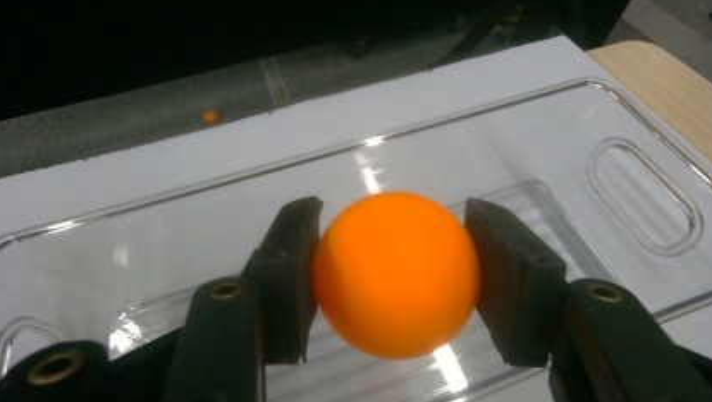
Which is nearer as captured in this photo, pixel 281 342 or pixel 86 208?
pixel 281 342

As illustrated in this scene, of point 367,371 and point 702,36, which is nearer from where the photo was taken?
point 367,371

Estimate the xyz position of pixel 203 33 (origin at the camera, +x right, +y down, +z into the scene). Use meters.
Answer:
(-0.437, -0.482, 1.070)

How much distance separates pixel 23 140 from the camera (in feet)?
3.73

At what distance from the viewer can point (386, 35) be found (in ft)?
4.48

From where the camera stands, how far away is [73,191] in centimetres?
23.2

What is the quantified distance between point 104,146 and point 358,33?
87.6cm

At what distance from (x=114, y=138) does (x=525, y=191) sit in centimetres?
125.1

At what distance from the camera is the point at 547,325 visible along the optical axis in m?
0.07

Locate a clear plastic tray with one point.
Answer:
(544, 157)

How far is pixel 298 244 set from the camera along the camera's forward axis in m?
0.08

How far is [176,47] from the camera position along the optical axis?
3.532 feet

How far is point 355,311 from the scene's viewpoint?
0.248ft

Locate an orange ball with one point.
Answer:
[396, 274]

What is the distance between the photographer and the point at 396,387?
0.17 metres

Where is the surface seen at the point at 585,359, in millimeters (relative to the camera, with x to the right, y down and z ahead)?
(35, 24, 57)

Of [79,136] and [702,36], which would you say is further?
[702,36]

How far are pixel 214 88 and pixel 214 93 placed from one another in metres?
0.03

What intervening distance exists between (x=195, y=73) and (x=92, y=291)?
1.18 m
